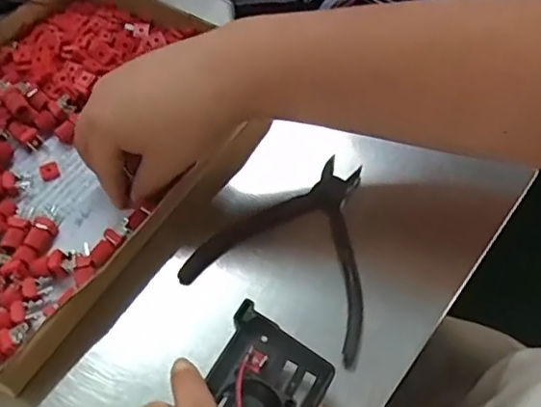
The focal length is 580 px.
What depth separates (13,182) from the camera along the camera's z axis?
0.42m

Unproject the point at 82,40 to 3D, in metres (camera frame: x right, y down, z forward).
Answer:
(-0.161, -0.138, 0.491)

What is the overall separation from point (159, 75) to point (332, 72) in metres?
0.11

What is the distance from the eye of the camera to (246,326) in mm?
344

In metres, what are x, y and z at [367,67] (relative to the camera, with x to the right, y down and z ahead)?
(0.061, -0.086, 0.364)

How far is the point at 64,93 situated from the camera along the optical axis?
45.5cm

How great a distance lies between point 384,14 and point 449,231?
7.23 inches

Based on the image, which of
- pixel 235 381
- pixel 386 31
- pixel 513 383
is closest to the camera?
pixel 235 381

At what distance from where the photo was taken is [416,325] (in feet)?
1.55

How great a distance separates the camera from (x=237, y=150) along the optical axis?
0.38 metres

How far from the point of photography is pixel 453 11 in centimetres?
34.2

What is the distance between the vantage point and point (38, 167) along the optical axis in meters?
0.44

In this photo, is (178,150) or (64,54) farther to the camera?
(64,54)

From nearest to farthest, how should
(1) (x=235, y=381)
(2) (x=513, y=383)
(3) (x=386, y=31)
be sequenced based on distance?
(1) (x=235, y=381) < (3) (x=386, y=31) < (2) (x=513, y=383)

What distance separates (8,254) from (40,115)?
0.12m

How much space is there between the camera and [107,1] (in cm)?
52.4

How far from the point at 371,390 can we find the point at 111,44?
36.1 centimetres

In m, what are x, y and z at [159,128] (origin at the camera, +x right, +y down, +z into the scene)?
(-0.070, -0.047, 0.363)

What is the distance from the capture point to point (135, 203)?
412mm

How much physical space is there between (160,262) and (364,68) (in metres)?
0.18

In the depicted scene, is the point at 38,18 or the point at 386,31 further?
the point at 38,18

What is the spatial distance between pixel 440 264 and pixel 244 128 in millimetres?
199
